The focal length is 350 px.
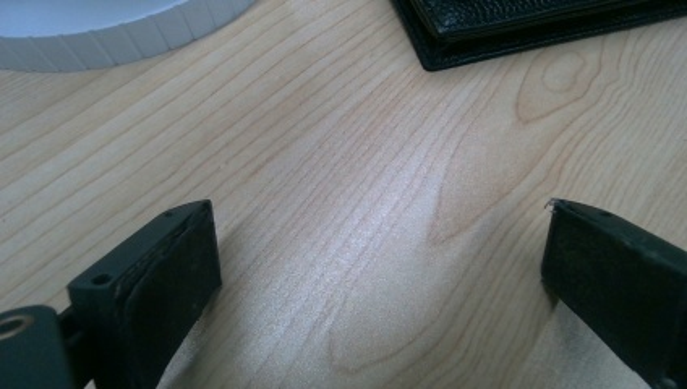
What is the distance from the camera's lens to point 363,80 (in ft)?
0.42

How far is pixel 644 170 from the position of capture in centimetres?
11.1

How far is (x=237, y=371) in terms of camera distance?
0.280 feet

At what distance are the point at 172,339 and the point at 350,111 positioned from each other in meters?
0.09

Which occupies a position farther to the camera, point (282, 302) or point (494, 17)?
point (494, 17)

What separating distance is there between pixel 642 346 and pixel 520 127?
0.251 feet

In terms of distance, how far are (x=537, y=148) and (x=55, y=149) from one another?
15.9 centimetres

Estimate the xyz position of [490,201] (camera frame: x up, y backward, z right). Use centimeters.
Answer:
(-0.2, -10.6, 4.4)

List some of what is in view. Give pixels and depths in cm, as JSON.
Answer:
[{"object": "wallet", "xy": [519, 25], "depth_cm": 12.6}]

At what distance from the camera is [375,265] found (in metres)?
0.10

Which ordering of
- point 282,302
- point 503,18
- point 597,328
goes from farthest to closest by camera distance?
point 503,18
point 282,302
point 597,328

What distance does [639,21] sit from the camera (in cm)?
13.9

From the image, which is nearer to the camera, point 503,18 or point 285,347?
point 285,347

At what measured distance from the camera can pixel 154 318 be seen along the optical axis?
0.06 meters

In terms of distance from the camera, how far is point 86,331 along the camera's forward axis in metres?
0.06

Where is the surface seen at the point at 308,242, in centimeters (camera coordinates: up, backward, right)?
(-1.4, -10.1, -1.0)

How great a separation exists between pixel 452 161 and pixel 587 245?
4.9 cm

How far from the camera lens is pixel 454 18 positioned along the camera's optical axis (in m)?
0.12
